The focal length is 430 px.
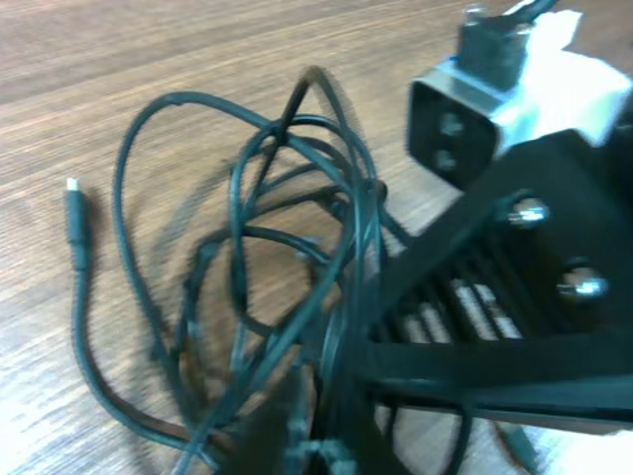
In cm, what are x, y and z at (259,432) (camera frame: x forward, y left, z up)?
(6.4, 0.9, -2.9)

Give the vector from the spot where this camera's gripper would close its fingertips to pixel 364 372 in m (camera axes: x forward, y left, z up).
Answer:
(0.002, -0.010, 0.003)

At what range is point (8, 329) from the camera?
171 millimetres

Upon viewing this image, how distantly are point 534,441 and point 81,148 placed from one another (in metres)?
0.257

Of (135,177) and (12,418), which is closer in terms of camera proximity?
(12,418)

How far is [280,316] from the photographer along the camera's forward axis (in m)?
0.196

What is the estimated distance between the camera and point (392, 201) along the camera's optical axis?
234 millimetres

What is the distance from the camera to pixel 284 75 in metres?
0.252

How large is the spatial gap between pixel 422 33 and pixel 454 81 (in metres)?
0.178

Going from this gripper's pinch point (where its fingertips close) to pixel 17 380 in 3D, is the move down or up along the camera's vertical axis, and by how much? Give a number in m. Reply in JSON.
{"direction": "down", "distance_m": 0.021}

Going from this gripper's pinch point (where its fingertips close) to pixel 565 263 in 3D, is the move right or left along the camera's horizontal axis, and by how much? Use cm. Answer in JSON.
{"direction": "right", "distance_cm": 5.4}

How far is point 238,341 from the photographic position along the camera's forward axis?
0.187 m

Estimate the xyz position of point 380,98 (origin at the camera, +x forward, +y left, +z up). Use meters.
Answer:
(0.261, -0.039, 0.085)

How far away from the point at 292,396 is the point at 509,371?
1.77 inches

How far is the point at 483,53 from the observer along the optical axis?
0.134m

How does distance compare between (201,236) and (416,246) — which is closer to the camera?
(416,246)

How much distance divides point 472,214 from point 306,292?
0.111 meters

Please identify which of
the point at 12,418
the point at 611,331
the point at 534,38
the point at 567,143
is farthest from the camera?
the point at 12,418

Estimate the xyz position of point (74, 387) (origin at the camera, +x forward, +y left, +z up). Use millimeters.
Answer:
(168, 95, -59)

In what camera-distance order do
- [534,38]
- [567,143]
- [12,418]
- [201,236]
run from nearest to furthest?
1. [567,143]
2. [534,38]
3. [12,418]
4. [201,236]

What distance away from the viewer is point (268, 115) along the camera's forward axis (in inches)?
9.38

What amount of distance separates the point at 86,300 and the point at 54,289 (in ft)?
0.045

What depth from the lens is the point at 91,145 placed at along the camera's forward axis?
209 millimetres

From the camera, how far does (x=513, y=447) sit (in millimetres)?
195

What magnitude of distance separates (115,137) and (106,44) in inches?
2.42

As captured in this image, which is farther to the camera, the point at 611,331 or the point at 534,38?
the point at 534,38

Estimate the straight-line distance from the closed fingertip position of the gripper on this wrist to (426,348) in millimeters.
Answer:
26
